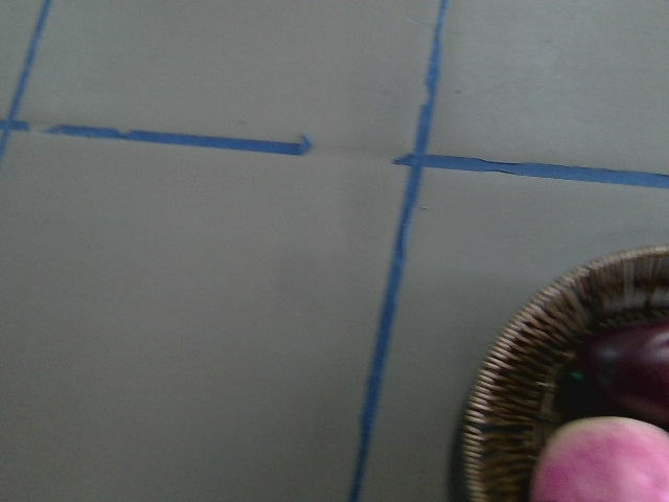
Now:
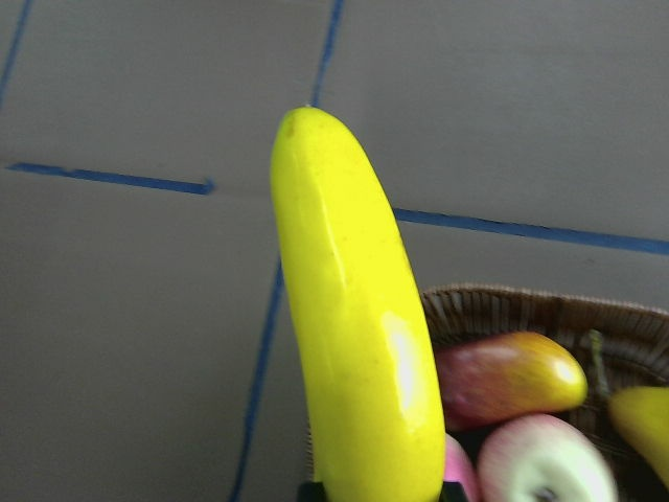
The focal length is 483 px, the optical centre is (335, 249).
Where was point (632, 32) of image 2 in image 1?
out of view
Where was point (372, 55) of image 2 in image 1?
out of view
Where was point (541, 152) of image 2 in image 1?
[651, 88]
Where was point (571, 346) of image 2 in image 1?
out of view
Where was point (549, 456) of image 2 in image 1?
out of view
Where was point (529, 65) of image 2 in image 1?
out of view
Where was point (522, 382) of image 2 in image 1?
out of view
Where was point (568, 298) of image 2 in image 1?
out of view
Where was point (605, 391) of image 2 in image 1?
out of view
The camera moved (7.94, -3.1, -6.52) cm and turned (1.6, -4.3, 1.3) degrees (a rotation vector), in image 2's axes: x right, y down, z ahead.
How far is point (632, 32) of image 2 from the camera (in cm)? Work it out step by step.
Match in image 1: out of view, so can't triangulate
Depth ≈ 39.2 cm
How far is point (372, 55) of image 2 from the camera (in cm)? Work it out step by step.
Match in image 1: out of view, so can't triangulate
Depth ≈ 45.0 cm
